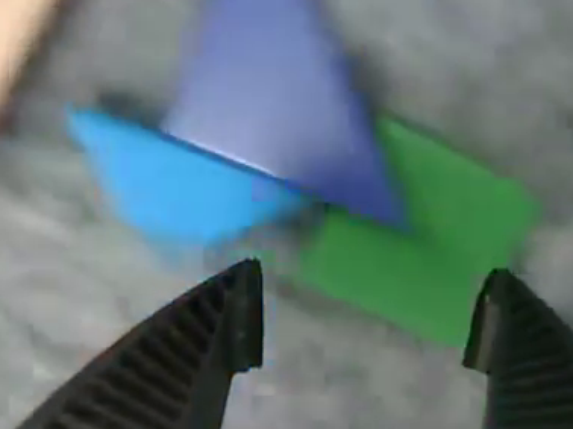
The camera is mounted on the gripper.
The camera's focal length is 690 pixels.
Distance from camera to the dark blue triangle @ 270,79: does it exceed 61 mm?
yes
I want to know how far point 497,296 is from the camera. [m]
0.113 m
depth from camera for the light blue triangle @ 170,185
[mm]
126 mm
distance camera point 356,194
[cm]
12.7 cm
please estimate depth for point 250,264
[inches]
4.8 in
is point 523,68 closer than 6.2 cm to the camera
no
